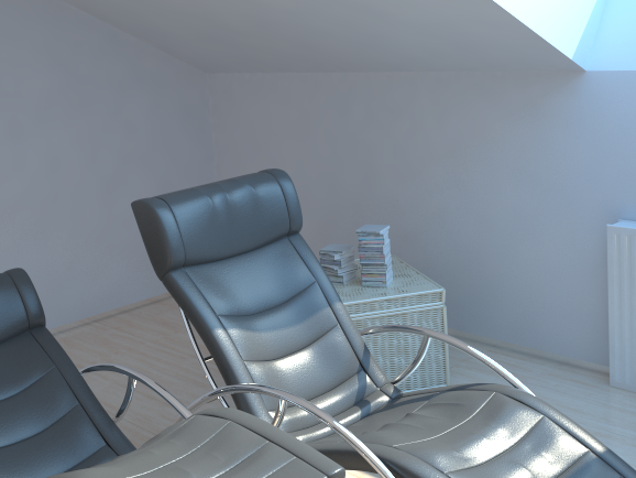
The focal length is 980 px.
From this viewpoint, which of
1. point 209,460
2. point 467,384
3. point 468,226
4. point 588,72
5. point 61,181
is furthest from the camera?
point 61,181

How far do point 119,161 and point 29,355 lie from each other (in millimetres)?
2687

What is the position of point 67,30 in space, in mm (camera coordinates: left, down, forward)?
(1561, -1302, 5927)

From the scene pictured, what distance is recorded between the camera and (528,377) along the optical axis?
506 cm

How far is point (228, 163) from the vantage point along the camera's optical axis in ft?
22.3

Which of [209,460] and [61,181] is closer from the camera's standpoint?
[209,460]

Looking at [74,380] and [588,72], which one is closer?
[74,380]

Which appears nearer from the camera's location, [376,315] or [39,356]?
[39,356]

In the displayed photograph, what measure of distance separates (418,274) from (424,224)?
591mm

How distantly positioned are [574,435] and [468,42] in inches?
83.8

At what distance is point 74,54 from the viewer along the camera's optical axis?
5984 millimetres

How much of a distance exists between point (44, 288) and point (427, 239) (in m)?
2.39

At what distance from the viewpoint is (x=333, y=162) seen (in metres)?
6.06

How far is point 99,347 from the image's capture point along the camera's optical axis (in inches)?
231

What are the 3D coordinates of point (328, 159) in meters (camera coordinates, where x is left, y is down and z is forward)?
(-0.06, -0.50, 6.08)

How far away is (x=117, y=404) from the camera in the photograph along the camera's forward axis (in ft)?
16.4

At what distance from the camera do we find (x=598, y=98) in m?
4.72

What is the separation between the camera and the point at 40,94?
5.85 meters

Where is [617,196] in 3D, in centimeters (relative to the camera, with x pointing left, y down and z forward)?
(-141, -21, 478)

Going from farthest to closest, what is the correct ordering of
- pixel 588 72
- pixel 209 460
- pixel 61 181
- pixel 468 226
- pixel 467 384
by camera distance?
pixel 61 181
pixel 468 226
pixel 588 72
pixel 467 384
pixel 209 460

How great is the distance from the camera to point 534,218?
5132 mm

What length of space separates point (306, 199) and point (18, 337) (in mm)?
2744

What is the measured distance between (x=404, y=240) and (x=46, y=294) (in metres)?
2.26
